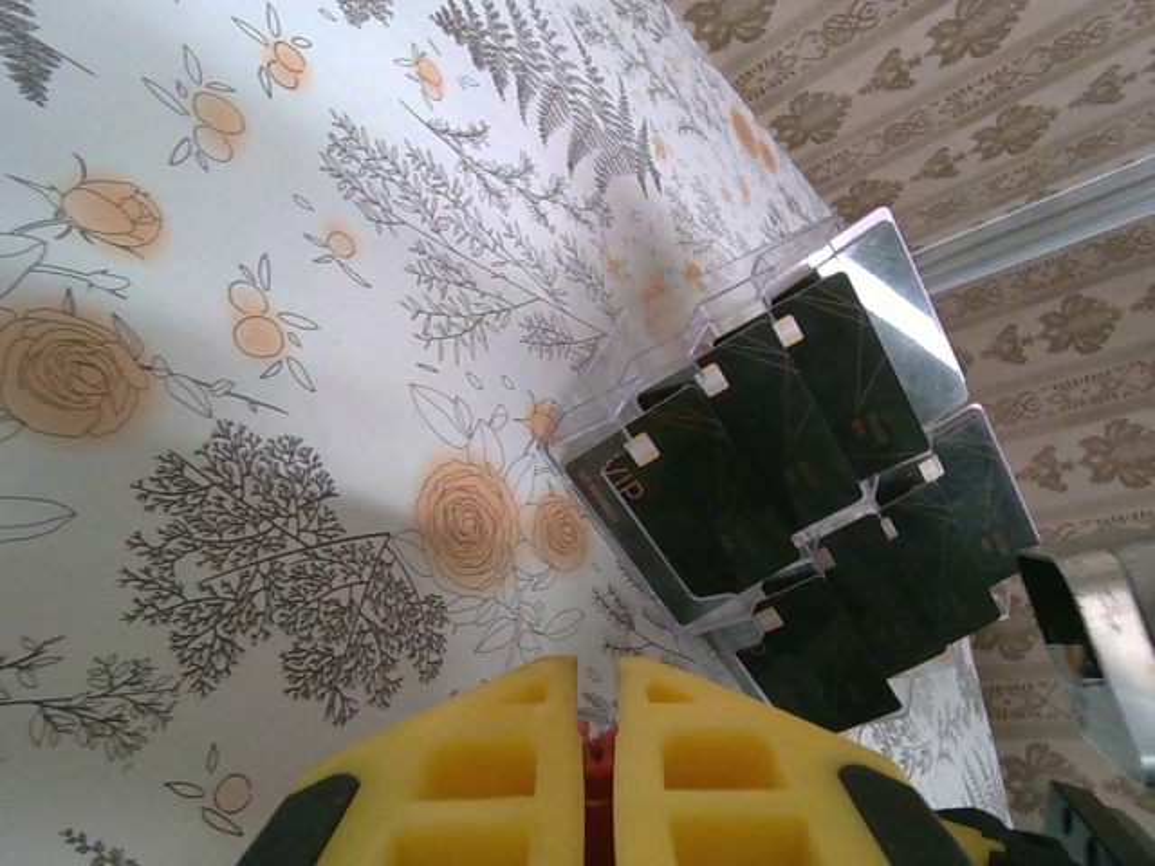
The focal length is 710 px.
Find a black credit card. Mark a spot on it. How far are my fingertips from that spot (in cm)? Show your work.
Where the fingertips would meet: at (597, 691), depth ~ 9.4 cm
Black credit card: at (695, 497), depth ~ 25.4 cm
Forward = object depth - fingertip depth = 25.4 - 9.4 = 16.0 cm
Right of the fingertips ~ 3.9 cm
Down from the fingertips ~ -1.2 cm
Straight-line distance = sqrt(forward**2 + right**2 + down**2) = sqrt(16.0**2 + 3.9**2 + (-1.2)**2) = 16.5 cm
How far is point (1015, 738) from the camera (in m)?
0.627
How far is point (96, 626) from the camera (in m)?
0.131
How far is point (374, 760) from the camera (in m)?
0.061
